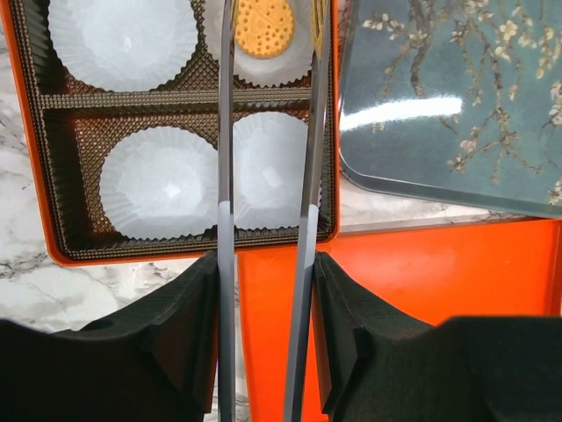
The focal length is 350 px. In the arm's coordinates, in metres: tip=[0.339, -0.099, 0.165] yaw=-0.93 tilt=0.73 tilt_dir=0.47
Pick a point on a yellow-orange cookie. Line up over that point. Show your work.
Yellow-orange cookie: pixel (266, 22)
Going straight down, the gripper lands at: (251, 213)
Offset right in the image ~ 0.014 m
Offset up in the image ~ 0.142 m
Image right, in the arm's axes = (cos(yaw), sin(yaw)) = (cos(-0.93), sin(-0.93)) = (0.598, -0.802)
Image up, in the arm's axes = (-sin(yaw), cos(yaw)) = (0.802, 0.598)
Move = offset right * image right + offset up * image up = 0.014 * (0.598, -0.802) + 0.142 * (0.802, 0.598) = (0.122, 0.074) m
Goal = tip + move = (0.339, -0.099) + (0.122, 0.074) = (0.461, -0.025) m
Distance to move = sqrt(0.122**2 + 0.074**2) = 0.143 m
Lined up before the move (within 0.02 m)? 0.143 >= 0.02, so no
